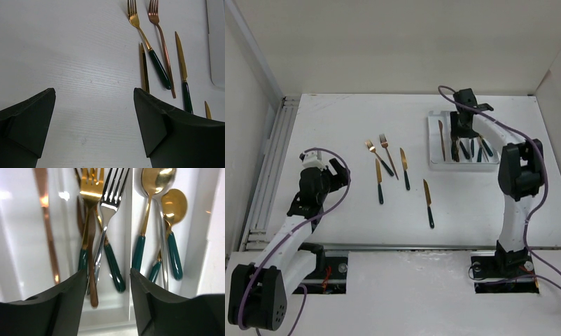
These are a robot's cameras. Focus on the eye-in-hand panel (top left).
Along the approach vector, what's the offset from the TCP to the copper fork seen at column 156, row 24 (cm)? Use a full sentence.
Only counting the approach direction, the copper fork seen at column 156, row 24 is forward of the fingertip plane by 20.1 centimeters.
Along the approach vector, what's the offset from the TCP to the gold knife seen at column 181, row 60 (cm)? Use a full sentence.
Only counting the approach direction, the gold knife seen at column 181, row 60 is forward of the fingertip plane by 15.1 centimeters.
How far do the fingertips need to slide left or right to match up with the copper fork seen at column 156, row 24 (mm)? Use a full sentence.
The TCP must translate sideways to align with the copper fork seen at column 156, row 24, by 124 millimeters right.
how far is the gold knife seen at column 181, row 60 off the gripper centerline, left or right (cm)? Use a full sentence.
Lining my fingers up with the gold knife seen at column 181, row 60 takes a sideways move of 18.2 centimeters right.
